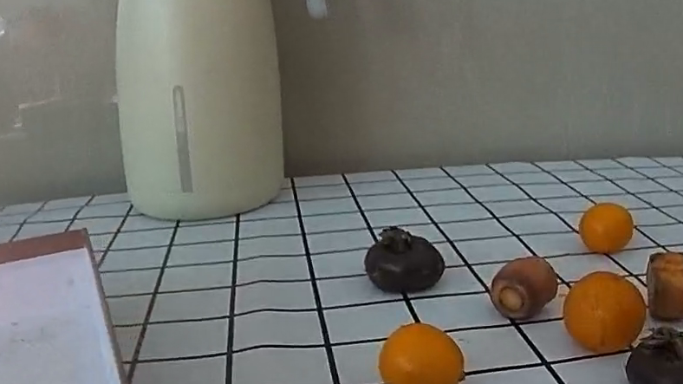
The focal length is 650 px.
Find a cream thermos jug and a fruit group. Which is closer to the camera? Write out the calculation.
Cream thermos jug: pixel (197, 34), depth ≈ 43.4 cm
Fruit group: pixel (606, 312), depth ≈ 27.8 cm
Comparison: 27.8 < 43.4
Closer to the camera: fruit group
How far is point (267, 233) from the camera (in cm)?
45.2
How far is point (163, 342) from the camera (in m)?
0.308
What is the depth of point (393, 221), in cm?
47.4
